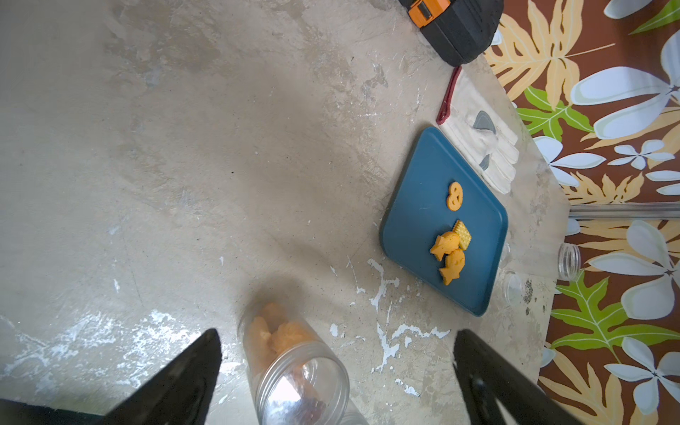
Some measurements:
Question: tcp to the jar @ 298,378 along the approach axis, how far
Round it. Answer in a sentence.
Answer: The forward distance from the fingertips along the gripper's pointing direction to the jar @ 298,378 is 3 centimeters.

Question: from the fingertips, is the tray @ 419,217 under 70 centimeters away
True or false?
Answer: true

Question: Where do I need to move, side to side and up and down, to be pointing at the jar @ 298,378? Round it. Answer in a sentence.
Answer: The alignment correction needed for the jar @ 298,378 in the gripper's own frame is 3 centimeters to the left and 7 centimeters down.

